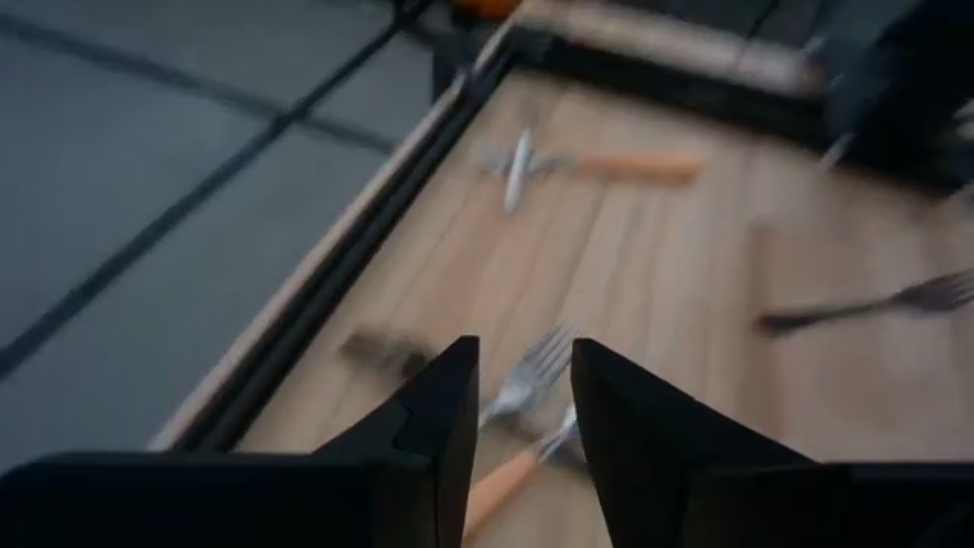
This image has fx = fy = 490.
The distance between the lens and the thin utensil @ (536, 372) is 29 cm.
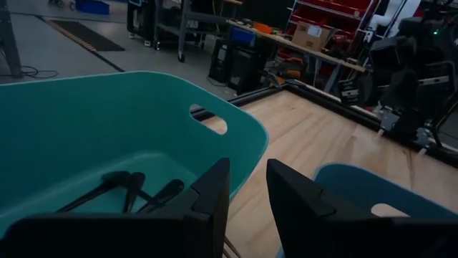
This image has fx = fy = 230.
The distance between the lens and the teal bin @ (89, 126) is 25 cm.
